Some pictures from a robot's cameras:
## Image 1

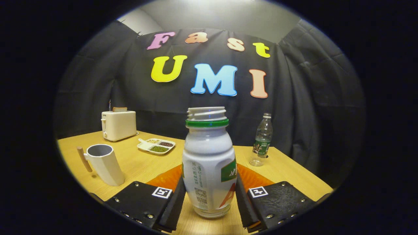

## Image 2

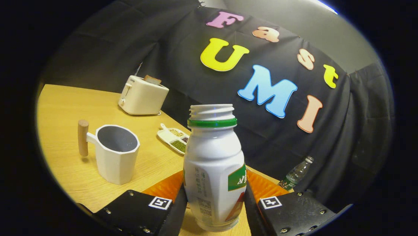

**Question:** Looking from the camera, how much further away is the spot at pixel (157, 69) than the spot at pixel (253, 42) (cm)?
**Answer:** approx. 18.2 cm

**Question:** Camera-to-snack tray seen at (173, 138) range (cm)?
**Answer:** approx. 45.2 cm

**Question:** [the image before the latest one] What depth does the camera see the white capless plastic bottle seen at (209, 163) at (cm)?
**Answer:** approx. 8.3 cm

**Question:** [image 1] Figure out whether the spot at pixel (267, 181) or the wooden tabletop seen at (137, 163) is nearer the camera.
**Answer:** the spot at pixel (267, 181)

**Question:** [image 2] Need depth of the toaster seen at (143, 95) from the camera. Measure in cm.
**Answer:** approx. 48.1 cm

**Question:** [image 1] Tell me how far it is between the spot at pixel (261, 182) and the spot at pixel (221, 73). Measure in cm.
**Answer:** approx. 83.6 cm

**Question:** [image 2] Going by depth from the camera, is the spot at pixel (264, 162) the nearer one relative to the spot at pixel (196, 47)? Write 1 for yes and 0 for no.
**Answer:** 1

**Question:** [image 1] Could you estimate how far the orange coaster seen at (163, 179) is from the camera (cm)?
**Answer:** approx. 9.1 cm

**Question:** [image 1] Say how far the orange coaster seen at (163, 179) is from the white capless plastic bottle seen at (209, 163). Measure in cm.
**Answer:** approx. 6.0 cm

